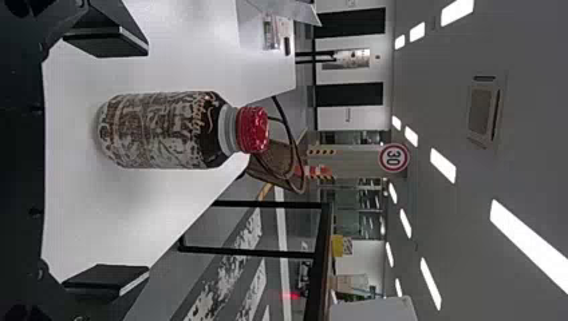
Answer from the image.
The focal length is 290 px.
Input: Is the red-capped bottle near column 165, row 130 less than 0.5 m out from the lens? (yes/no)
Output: Yes
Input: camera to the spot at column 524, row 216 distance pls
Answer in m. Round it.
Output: 2.8 m
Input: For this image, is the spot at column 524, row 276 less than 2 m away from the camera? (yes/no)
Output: No
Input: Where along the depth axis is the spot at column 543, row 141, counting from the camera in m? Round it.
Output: 2.5 m
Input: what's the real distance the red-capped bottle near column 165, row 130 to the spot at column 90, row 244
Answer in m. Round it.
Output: 0.1 m
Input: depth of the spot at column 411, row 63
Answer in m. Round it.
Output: 6.4 m
